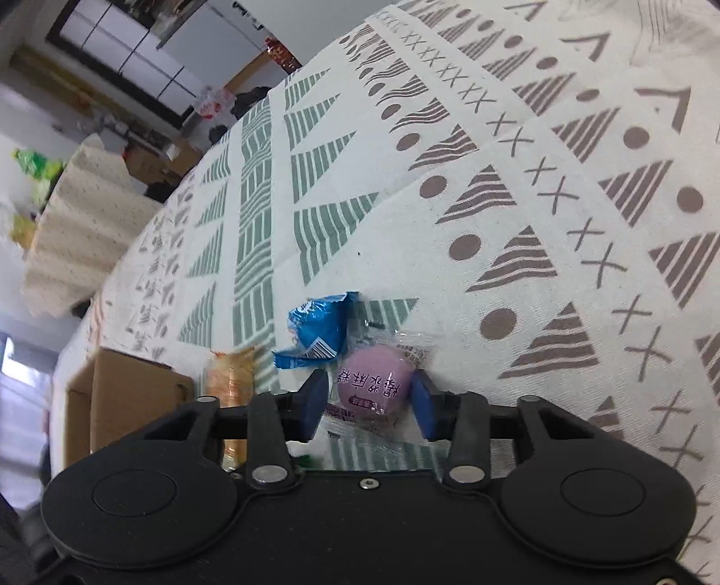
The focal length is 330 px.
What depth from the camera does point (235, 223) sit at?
1.038 feet

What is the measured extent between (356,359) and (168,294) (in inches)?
12.76

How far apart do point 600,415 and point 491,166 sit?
139mm

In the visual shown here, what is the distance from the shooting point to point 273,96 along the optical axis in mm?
385

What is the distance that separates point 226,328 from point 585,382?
0.814ft

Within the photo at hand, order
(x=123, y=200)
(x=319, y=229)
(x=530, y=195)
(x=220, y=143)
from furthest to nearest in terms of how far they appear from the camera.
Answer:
1. (x=123, y=200)
2. (x=220, y=143)
3. (x=319, y=229)
4. (x=530, y=195)

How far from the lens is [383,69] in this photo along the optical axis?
0.861ft

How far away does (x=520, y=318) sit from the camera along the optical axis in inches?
5.39

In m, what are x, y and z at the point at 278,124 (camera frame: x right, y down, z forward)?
(-0.105, -0.198, 0.341)

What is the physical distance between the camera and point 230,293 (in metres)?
0.272

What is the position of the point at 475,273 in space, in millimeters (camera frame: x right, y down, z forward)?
(51, -11, 157)

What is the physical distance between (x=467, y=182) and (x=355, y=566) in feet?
0.597

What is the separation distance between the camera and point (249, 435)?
0.069 m

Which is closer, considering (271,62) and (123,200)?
(123,200)

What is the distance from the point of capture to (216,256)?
12.42 inches

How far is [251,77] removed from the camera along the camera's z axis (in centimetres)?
191.8

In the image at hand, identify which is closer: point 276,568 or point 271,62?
point 276,568

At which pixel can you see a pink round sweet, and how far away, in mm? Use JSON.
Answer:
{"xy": [375, 383], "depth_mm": 140}
